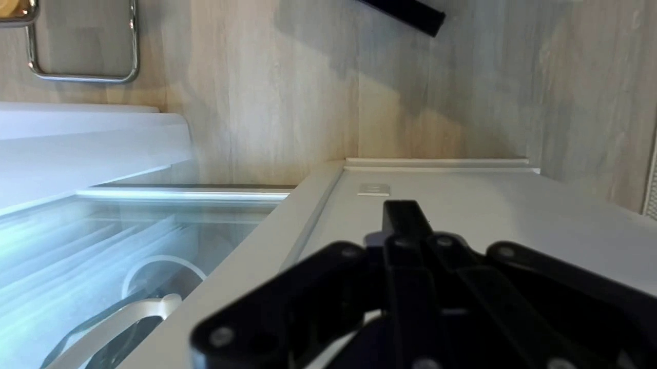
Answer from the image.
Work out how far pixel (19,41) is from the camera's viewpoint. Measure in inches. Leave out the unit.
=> 55.0
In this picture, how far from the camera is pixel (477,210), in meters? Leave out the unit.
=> 0.708
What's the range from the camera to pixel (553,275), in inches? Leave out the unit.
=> 4.2
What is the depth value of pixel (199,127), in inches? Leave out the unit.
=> 54.3
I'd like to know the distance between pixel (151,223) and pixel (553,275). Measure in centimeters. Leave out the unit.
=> 150.3
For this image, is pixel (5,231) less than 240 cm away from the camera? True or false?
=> true
